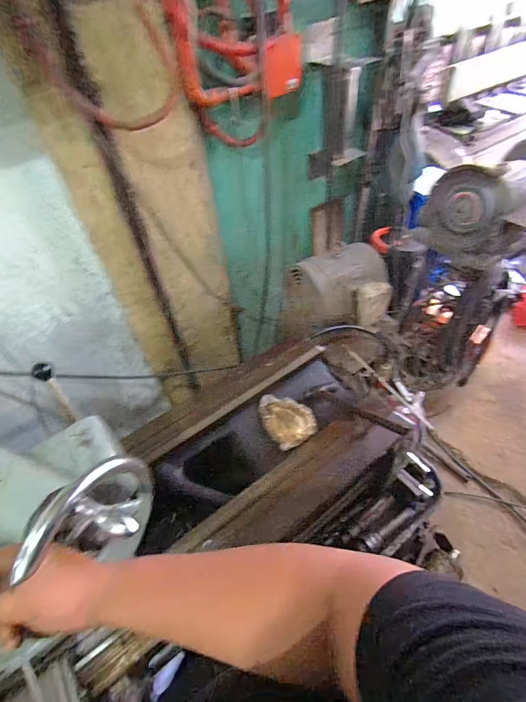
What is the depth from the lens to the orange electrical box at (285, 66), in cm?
92.7
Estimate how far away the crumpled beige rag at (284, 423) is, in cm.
93.6
